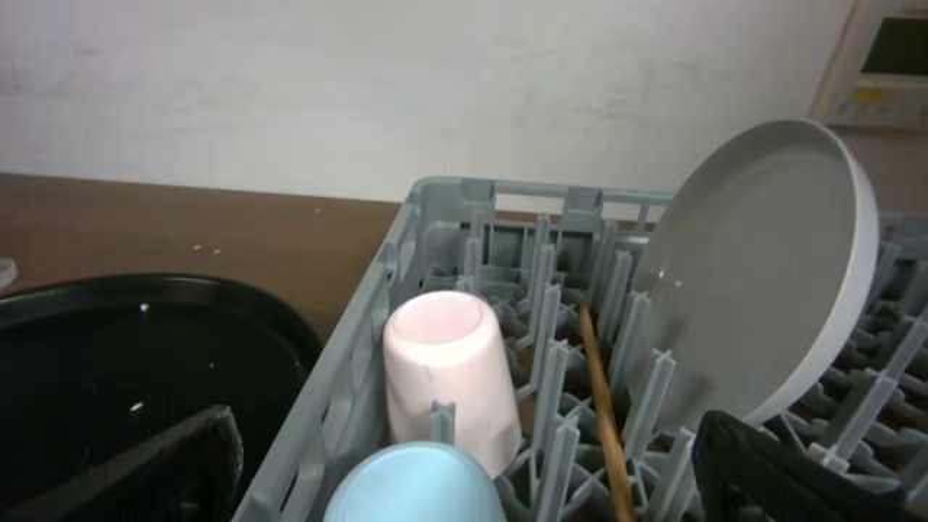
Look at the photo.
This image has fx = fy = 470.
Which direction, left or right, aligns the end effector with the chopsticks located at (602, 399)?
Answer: right
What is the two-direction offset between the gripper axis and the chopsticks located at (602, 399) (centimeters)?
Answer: 8.9 right; 13.4 down
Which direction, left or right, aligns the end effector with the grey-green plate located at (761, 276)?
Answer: right
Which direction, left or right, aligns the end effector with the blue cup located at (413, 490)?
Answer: left
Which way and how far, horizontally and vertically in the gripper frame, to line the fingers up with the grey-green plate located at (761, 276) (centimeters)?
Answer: 16.2 right; 4.2 down
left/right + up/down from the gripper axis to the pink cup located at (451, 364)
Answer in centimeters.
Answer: 0.4 left; 6.1 down
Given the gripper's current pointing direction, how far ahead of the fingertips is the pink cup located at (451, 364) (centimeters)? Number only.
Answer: 10.3
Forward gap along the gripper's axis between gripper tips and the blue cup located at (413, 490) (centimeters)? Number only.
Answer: 3.6
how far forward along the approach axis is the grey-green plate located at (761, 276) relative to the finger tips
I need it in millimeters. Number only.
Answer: 156
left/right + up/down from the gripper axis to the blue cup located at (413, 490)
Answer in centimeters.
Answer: 1.5 left; 6.1 down
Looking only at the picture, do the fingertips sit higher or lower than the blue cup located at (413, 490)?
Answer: higher
